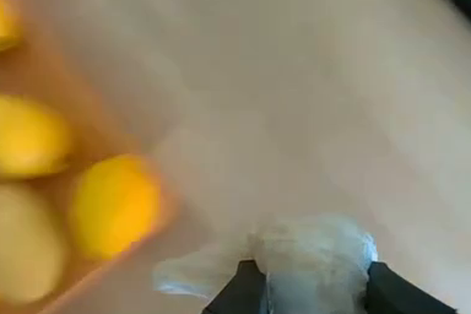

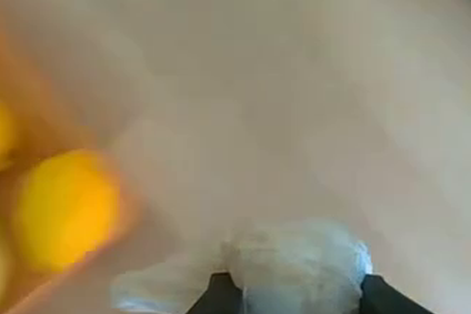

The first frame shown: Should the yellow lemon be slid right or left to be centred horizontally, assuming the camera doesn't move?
right
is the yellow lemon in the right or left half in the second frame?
left
